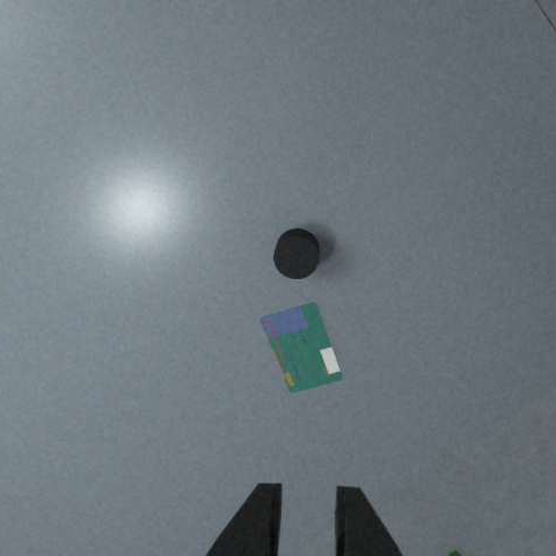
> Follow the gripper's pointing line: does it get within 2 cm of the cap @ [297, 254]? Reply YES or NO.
NO
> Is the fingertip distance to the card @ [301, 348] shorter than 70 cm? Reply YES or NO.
YES
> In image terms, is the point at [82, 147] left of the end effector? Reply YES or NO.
YES
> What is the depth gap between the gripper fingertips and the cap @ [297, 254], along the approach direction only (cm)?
about 29 cm
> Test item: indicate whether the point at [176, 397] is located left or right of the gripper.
left
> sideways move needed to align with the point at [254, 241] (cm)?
left by 6 cm
